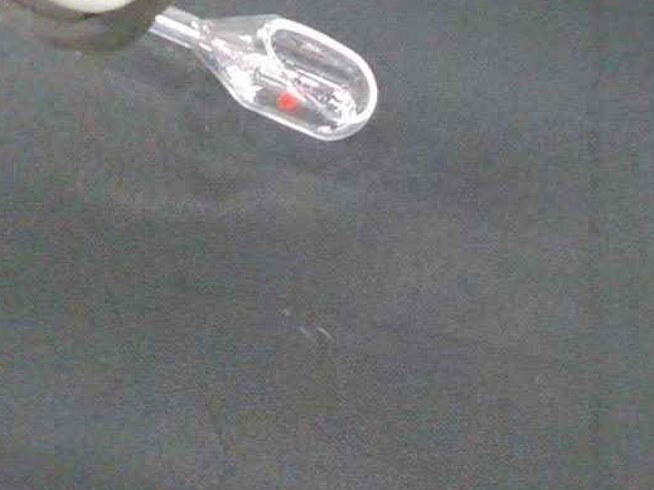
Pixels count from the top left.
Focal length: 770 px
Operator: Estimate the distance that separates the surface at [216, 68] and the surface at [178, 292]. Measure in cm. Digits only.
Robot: 9.3
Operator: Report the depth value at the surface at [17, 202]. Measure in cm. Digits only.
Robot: 26.4
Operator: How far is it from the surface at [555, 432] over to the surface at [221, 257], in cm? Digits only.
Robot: 12.8
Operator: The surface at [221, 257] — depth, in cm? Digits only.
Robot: 26.7
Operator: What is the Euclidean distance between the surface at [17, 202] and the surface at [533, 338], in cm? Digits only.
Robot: 18.4
